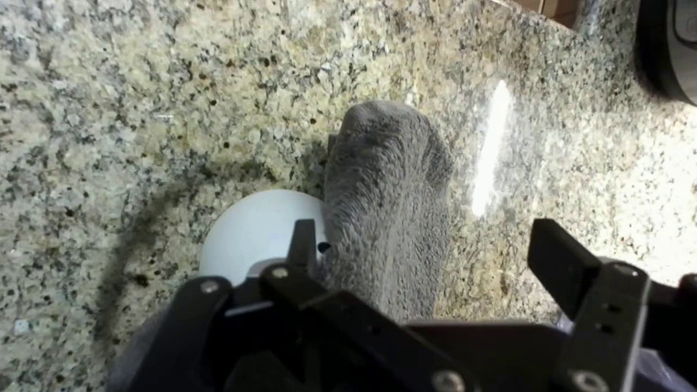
Would you say the pale stone table at pixel (135, 81) sits under 200mm away from the camera? Write 1 for yes and 0 for no.
0
which one is more distant the point at (425, 361) or the point at (196, 20)
Tell me briefly.
I think the point at (196, 20).
What's the 3D distance the point at (196, 20) to the pale stone table at pixel (135, 81)? Tell me briefly.
~63mm
In this picture, how far from the camera is the point at (108, 337)? Tell me briefly.
It's 296mm away.
Tell me how far into the scene the point at (324, 127) sits, measured from the camera. Tell me briefly.
The camera is 347mm from the point at (324, 127).
What is the Euclidean distance between the point at (324, 127) and the point at (96, 368)? Tell me briefly.
The distance is about 255mm.
